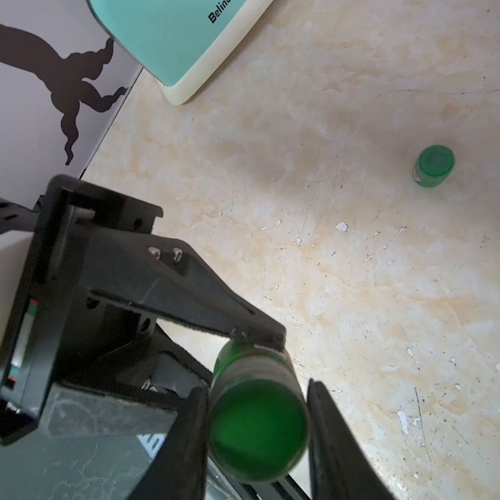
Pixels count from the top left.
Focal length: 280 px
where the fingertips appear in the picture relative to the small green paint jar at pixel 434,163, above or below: below
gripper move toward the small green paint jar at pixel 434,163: right 18.2 cm; up 2.6 cm; forward 22.7 cm
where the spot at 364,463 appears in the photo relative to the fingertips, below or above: below
